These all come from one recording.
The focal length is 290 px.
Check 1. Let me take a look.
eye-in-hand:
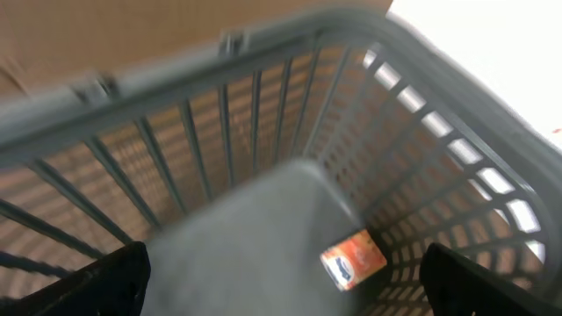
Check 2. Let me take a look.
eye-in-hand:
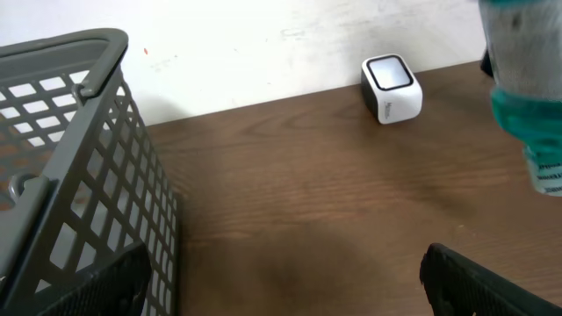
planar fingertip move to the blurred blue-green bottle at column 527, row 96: 14.4 centimetres to the right, 3.2 centimetres up
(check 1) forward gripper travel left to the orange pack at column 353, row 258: 22.4 centimetres
